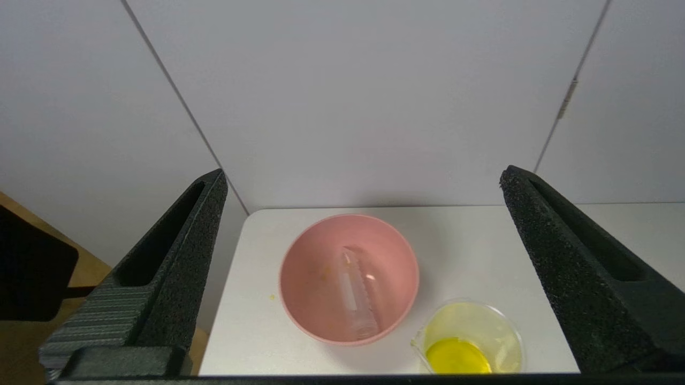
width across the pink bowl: 5.9 inches
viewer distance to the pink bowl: 16.4 inches
